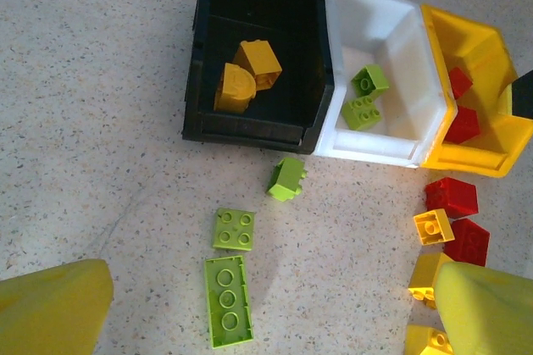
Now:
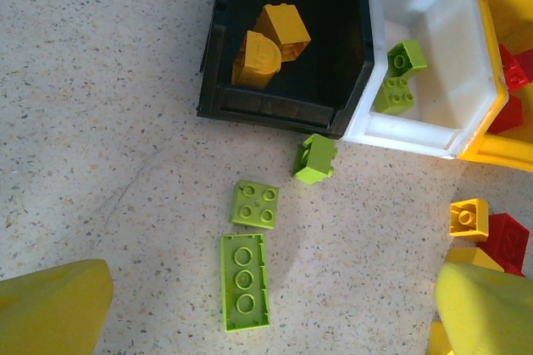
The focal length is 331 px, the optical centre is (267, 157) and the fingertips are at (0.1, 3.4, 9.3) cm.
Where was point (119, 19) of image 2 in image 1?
[102, 72]
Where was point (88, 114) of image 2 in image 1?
[78, 160]
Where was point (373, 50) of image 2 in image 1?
[333, 75]
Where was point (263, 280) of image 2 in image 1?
[245, 298]
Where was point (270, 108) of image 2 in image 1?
[247, 129]
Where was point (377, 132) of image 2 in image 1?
[344, 146]
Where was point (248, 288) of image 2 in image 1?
[232, 306]
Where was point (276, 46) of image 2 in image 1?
[251, 75]
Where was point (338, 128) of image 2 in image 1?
[308, 144]
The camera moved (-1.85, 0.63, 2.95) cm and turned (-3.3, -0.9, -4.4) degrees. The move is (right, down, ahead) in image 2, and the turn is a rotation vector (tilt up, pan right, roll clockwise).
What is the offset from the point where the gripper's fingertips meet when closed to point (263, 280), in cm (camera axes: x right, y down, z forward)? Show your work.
In image 1: (245, 298)
Lens distortion: small
Corrected for the turn = (245, 298) rotated by (3.3, 0.9, 4.4) degrees = (241, 274)
Shift in x = 241 - 263 = -22 px
Pixels from centre = 241 - 267 = -26 px
Depth = (focal length × move right - pixels from centre × move ahead) / shift = (331 × (-1.85) - (-26) × 2.95) / (-22) = (-612.35 - (-76.7)) / (-22) = -535.65 / (-22) = 24.3 cm
Right of the camera = (x - centre x) × depth / focal length = (263 - 267) × 24.3 / 331 = -0.3 cm
Down from the camera = (y - centre y) × depth / focal length = (280 - 157) × 24.3 / 331 = 9.0 cm
From the fingertips = (right, down, depth) - fingertips = (-0.3, 9.0, 24.3) - (0.1, 3.4, 9.3) = (-0.4, 5.6, 15.0) cm
If I closed now, would that point be between the fingertips? no
